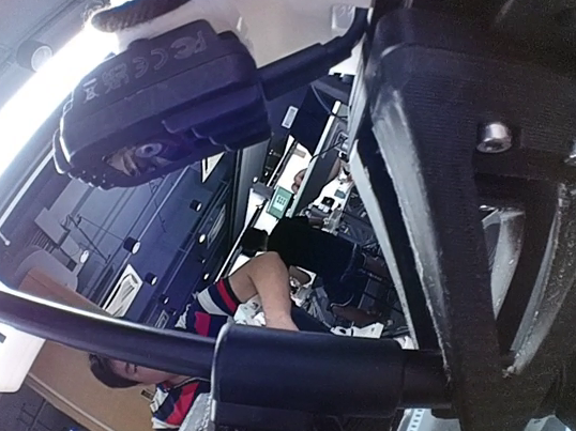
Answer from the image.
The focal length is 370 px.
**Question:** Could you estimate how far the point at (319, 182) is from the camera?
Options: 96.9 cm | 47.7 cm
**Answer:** 96.9 cm

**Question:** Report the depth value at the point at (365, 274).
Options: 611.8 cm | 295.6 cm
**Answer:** 295.6 cm

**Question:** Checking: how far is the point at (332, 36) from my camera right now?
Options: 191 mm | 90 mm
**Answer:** 90 mm

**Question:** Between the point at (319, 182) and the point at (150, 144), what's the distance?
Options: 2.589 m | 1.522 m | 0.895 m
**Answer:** 0.895 m

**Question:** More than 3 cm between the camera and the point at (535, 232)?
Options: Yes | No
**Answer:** Yes

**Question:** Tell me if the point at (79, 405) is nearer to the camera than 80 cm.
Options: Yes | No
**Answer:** No

